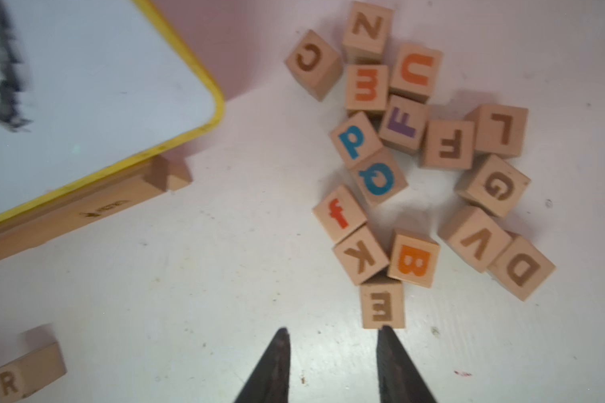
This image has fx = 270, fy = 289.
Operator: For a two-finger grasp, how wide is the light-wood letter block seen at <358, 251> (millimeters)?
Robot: 30 millimeters
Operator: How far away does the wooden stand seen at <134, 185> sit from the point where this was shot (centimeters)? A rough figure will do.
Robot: 18 centimeters
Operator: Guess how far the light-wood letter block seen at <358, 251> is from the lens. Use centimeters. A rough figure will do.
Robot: 19 centimeters
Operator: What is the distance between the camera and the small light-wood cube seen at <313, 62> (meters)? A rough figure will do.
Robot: 0.20 meters
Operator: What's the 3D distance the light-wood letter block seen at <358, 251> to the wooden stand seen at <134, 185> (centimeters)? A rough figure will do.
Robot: 16 centimeters
